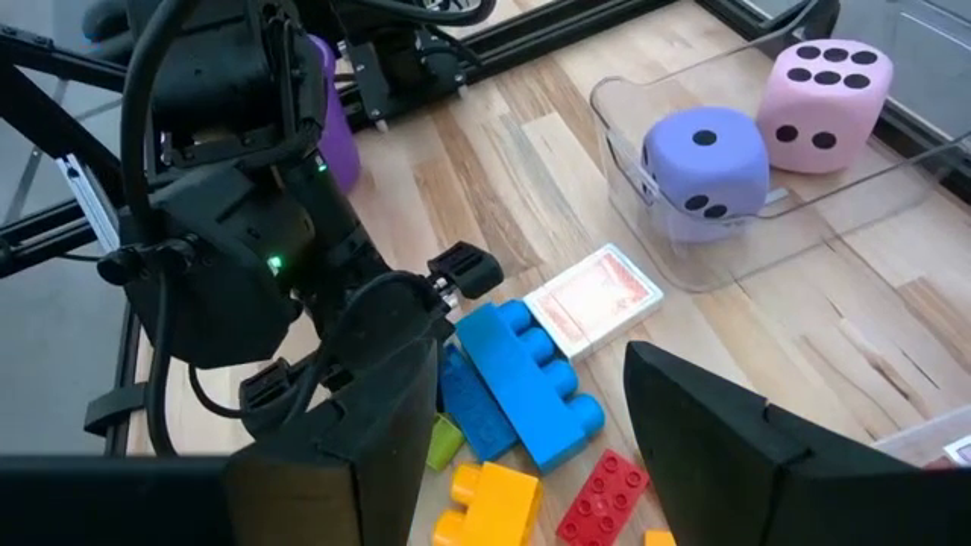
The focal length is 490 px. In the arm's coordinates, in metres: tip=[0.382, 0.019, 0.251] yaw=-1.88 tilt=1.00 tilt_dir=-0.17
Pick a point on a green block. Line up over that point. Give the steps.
Green block: at (446, 434)
Going straight down, the gripper lands at: (593, 536)
Offset right in the image ≈ -0.095 m
Offset up in the image ≈ 0.066 m
Image right, in the arm's axes = (cos(yaw), sin(yaw)) = (cos(-1.88), sin(-1.88)) = (-0.304, -0.953)
Image up, in the arm's axes = (-sin(yaw), cos(yaw)) = (0.953, -0.304)
Move = offset right × image right + offset up × image up = -0.095 × (-0.304, -0.953) + 0.066 × (0.953, -0.304) = (0.092, 0.070) m
Target = tip + move = (0.382, 0.019) + (0.092, 0.070) = (0.474, 0.089) m
Length of the move = √(0.092² + 0.070²) = 0.116 m
Lined up before the move (within 0.02 m)? 0.116 ≥ 0.02, so no
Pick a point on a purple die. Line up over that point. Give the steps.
Purple die: at (706, 156)
Going straight down, the gripper lands at: (593, 536)
Offset right in the image ≈ 0.115 m
Offset up in the image ≈ 0.232 m
Image right, in the arm's axes = (cos(yaw), sin(yaw)) = (cos(-1.88), sin(-1.88)) = (-0.304, -0.953)
Image up, in the arm's axes = (-sin(yaw), cos(yaw)) = (0.953, -0.304)
Move = offset right × image right + offset up × image up = 0.115 × (-0.304, -0.953) + 0.232 × (0.953, -0.304) = (0.186, -0.180) m
Target = tip + move = (0.382, 0.019) + (0.186, -0.180) = (0.568, -0.161) m
Length of the move = √(0.186² + (-0.180)²) = 0.259 m
Lined up before the move (within 0.02 m)? 0.259 ≥ 0.02, so no
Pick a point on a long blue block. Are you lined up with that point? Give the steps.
Long blue block: at (531, 379)
Going straight down, the gripper lands at: (593, 536)
Offset right in the image ≈ -0.030 m
Offset up in the image ≈ 0.097 m
Image right, in the arm's axes = (cos(yaw), sin(yaw)) = (cos(-1.88), sin(-1.88)) = (-0.304, -0.953)
Image up, in the arm's axes = (-sin(yaw), cos(yaw)) = (0.953, -0.304)
Move = offset right × image right + offset up × image up = -0.030 × (-0.304, -0.953) + 0.097 × (0.953, -0.304) = (0.102, -0.001) m
Target = tip + move = (0.382, 0.019) + (0.102, -0.001) = (0.484, 0.018) m
Length of the move = √(0.102² + (-0.001)²) = 0.102 m
Lined up (within 0.02 m)? 0.102 ≥ 0.02, so no
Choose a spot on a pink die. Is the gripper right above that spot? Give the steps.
Pink die: at (830, 76)
Going straight down, the gripper lands at: (593, 536)
Offset right in the image ≈ 0.223 m
Offset up in the image ≈ 0.296 m
Image right, in the arm's axes = (cos(yaw), sin(yaw)) = (cos(-1.88), sin(-1.88)) = (-0.304, -0.953)
Image up, in the arm's axes = (-sin(yaw), cos(yaw)) = (0.953, -0.304)
Move = offset right × image right + offset up × image up = 0.223 × (-0.304, -0.953) + 0.296 × (0.953, -0.304) = (0.214, -0.303) m
Target = tip + move = (0.382, 0.019) + (0.214, -0.303) = (0.596, -0.284) m
Length of the move = √(0.214² + (-0.303)²) = 0.371 m
Lined up (within 0.02 m)? 0.371 ≥ 0.02, so no
